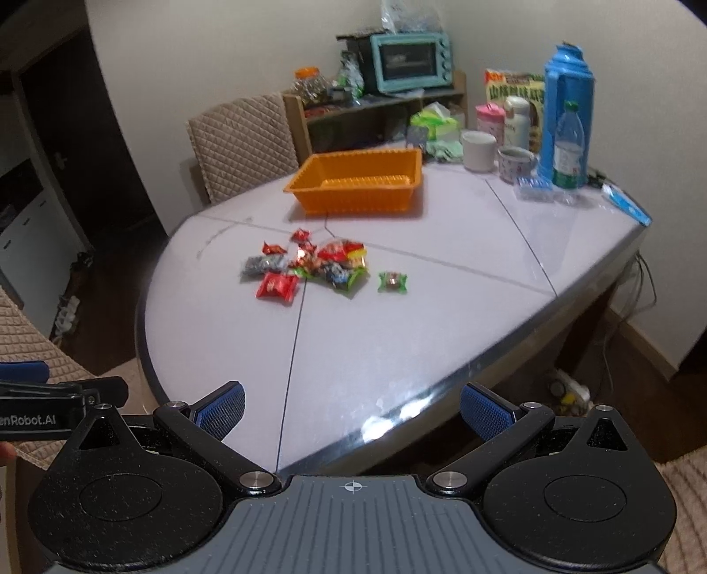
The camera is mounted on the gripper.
<question>Check whether the distance from the camera to the green packet @ (393, 281) is below 20 centimetres.</question>
<answer>no</answer>
<question>Camera-wise, the tray @ (358, 194) or the spot at pixel (190, 152), which is closer? Reply in plain English.</question>
<answer>Between the tray @ (358, 194) and the spot at pixel (190, 152), the lens is nearest to the tray @ (358, 194).</answer>
<question>Is the spot at pixel (263, 166) farther from the camera than the spot at pixel (323, 300), or is it the other way around? Reply in plain English.</question>
<answer>Ranking the spot at pixel (263, 166) and the spot at pixel (323, 300) by depth, the farther comes out as the spot at pixel (263, 166).</answer>
